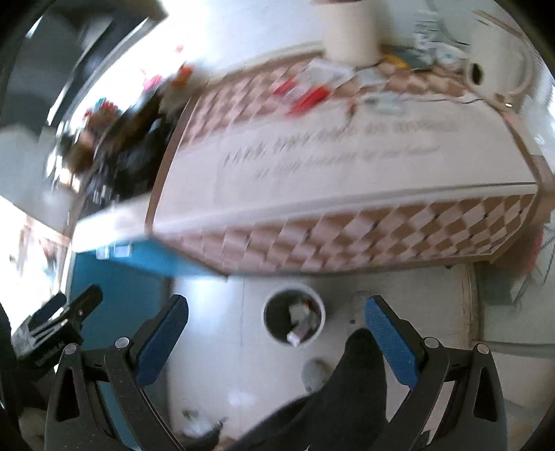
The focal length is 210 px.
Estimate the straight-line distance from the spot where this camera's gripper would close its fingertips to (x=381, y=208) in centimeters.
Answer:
26.4

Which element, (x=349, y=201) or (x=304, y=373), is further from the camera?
(x=304, y=373)

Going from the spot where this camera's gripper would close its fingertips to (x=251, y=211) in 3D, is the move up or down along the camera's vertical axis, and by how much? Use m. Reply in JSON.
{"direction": "up", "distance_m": 0.071}

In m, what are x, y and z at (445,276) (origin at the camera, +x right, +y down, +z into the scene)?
(0.877, 0.238, 0.845)

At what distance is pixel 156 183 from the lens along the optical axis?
1.702ft

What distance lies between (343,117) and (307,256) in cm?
34.1

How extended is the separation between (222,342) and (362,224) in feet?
3.717

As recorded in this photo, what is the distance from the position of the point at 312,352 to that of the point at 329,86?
111.1 centimetres

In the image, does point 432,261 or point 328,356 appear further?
point 328,356

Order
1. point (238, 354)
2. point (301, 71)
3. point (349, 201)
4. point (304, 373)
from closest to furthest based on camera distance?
1. point (349, 201)
2. point (301, 71)
3. point (304, 373)
4. point (238, 354)

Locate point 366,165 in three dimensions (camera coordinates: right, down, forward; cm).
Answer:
(14.7, -10.8, 32.2)

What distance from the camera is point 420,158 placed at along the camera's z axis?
29.0 centimetres

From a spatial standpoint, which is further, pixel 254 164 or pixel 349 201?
pixel 254 164

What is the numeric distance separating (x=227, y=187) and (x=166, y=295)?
131.3 centimetres

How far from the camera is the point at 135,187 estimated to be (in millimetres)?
571

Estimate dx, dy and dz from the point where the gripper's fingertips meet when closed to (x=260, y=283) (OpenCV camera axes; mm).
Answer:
(-97, 263, 1067)

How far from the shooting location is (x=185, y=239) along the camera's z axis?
0.509 meters

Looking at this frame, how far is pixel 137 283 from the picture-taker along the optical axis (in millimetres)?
1116

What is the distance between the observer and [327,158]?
1.157ft

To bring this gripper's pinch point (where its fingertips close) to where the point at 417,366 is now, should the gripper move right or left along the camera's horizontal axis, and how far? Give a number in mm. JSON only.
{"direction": "right", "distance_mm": 49}

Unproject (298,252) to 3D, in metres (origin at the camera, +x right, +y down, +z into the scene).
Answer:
(0.051, 0.051, 0.516)

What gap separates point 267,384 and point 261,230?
1.000 metres

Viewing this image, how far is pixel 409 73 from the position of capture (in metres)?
0.369

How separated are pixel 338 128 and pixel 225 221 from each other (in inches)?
11.12

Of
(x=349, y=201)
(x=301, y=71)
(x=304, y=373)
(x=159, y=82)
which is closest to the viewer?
(x=349, y=201)

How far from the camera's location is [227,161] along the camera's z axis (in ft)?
1.435

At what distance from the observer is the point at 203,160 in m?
0.471
